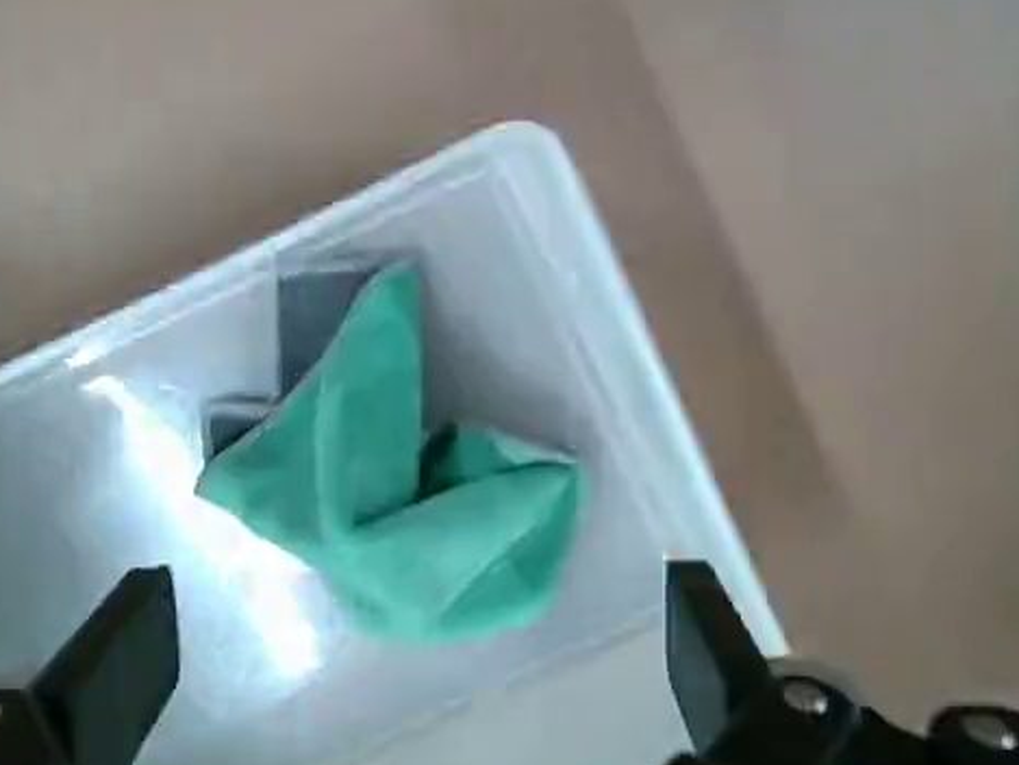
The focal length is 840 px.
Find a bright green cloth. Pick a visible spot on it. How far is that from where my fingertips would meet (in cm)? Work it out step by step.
Where the fingertips would meet: pixel (428, 570), depth ~ 15.6 cm
Bright green cloth: pixel (439, 537), depth ~ 30.1 cm
Ahead = object depth - fingertip depth = 30.1 - 15.6 = 14.5 cm
Right of the fingertips ~ -0.4 cm
Down from the fingertips ~ 3.9 cm
Straight-line distance = sqrt(ahead**2 + right**2 + down**2) = sqrt(14.5**2 + (-0.4)**2 + 3.9**2) = 15.0 cm
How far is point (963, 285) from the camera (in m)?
0.357
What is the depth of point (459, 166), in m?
0.325
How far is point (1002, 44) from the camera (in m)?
0.338
